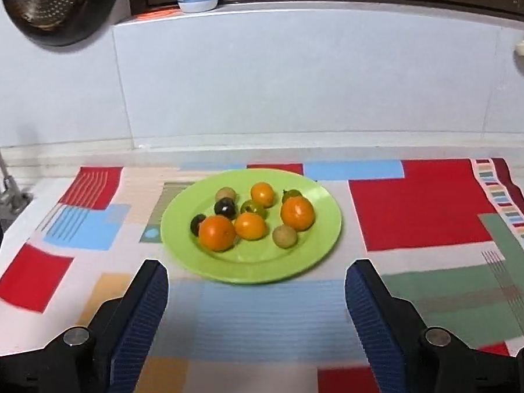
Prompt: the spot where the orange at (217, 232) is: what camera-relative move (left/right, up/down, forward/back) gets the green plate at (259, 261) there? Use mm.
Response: left by 46 mm; up by 32 mm; forward by 4 mm

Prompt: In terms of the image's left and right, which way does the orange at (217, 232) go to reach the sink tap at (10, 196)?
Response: left

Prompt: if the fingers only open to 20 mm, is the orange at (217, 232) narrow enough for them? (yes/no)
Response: no

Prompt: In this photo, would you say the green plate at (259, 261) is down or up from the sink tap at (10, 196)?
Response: down

